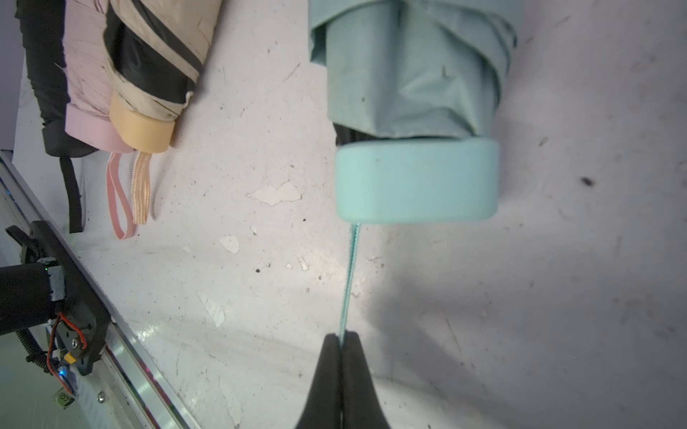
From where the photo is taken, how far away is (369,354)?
0.115 meters

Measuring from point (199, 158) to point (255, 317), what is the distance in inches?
4.28

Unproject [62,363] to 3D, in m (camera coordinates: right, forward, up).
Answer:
(-0.285, 0.248, -0.145)

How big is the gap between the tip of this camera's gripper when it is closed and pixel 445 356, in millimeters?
44

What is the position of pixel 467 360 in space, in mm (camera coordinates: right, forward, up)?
(52, 96, -56)

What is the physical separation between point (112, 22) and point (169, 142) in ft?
0.234

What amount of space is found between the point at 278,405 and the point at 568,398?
13.6 cm

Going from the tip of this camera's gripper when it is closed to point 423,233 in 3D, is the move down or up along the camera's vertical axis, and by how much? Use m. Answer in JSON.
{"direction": "up", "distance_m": 0.042}

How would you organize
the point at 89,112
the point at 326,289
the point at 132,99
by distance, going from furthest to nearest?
the point at 89,112 → the point at 132,99 → the point at 326,289

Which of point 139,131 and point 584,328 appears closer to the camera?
point 584,328

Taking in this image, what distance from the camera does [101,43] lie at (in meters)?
0.166

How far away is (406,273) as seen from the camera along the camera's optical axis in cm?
10.7

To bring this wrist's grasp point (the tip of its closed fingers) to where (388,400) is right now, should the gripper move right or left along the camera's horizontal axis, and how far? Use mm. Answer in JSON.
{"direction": "right", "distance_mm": 22}

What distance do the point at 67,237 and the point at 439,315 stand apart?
0.402m

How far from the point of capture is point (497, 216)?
91 millimetres

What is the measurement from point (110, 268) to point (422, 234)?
291 mm

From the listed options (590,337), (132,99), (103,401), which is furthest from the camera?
(103,401)

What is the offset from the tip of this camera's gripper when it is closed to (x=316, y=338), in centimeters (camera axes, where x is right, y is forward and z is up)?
(-1.2, 3.2, -1.2)

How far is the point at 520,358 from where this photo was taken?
0.089 m

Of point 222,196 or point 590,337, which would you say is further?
point 222,196

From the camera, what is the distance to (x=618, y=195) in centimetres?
7.7

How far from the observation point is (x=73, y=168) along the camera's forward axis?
250mm

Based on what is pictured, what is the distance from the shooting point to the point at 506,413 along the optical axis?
0.298 feet

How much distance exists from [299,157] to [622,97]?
0.124 m

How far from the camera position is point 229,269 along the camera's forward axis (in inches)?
6.18

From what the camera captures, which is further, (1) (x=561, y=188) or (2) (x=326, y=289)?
(2) (x=326, y=289)

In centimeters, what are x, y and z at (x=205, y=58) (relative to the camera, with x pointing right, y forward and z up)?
(-8.9, 16.0, 9.5)
